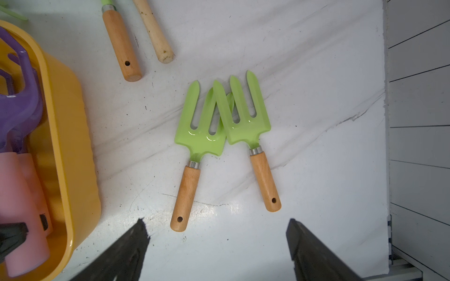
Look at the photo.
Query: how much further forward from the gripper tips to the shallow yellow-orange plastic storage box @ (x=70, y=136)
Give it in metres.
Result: 0.084
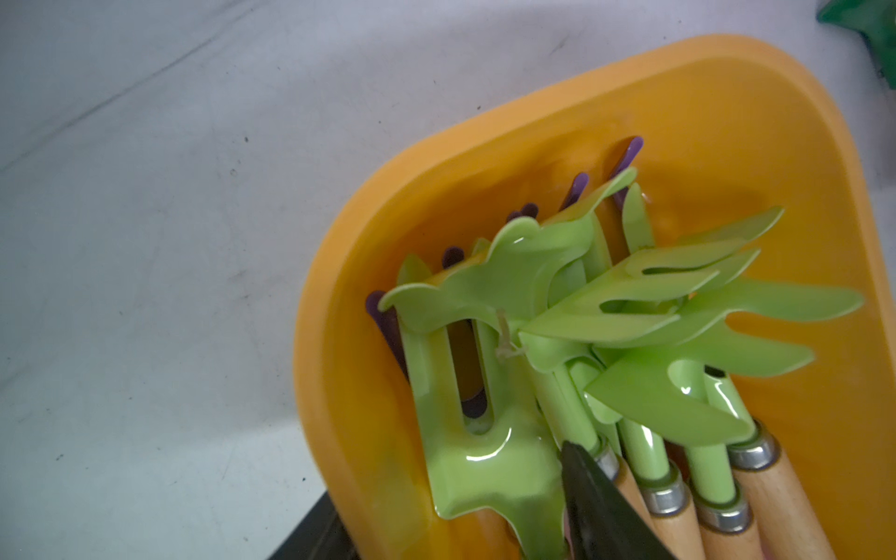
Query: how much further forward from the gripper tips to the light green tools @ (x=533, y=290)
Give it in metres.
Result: 0.023
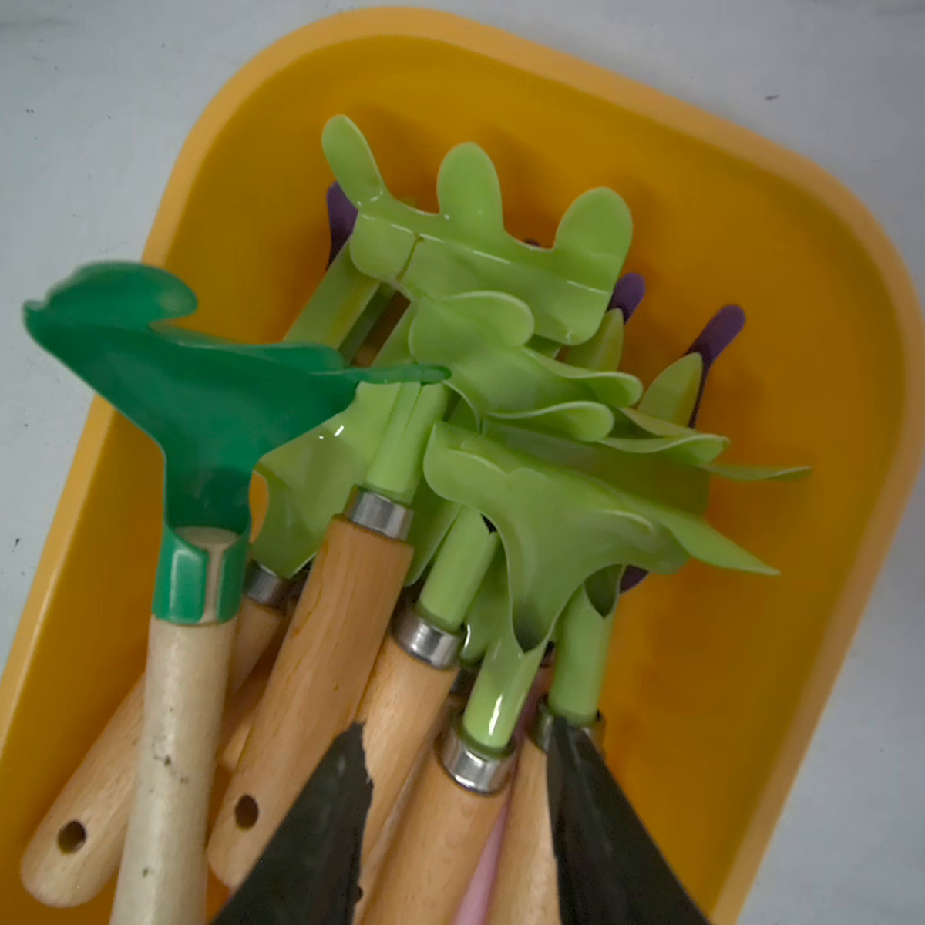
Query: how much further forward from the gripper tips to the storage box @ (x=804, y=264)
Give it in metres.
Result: 0.056
